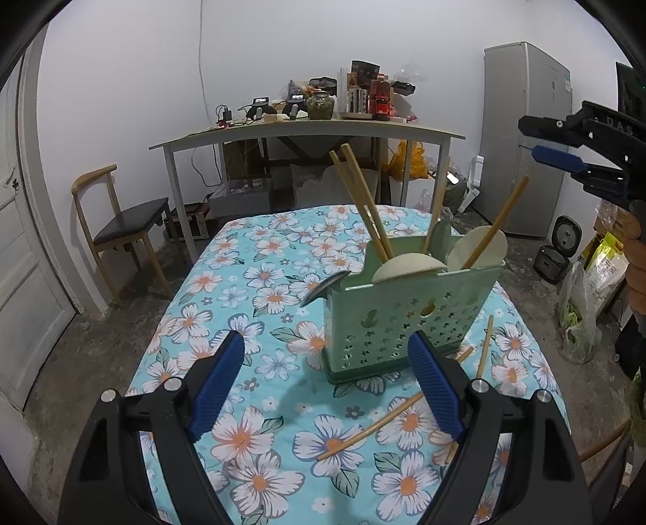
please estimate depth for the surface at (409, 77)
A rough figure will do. Approximately 129 cm
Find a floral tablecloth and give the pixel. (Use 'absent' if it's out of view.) (259, 291)
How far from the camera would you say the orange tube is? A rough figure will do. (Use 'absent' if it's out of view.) absent
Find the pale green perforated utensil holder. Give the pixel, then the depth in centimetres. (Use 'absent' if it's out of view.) (408, 311), 21 cm
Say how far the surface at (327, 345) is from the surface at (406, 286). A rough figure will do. Approximately 11 cm
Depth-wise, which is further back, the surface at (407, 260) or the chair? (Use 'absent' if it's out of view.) The chair
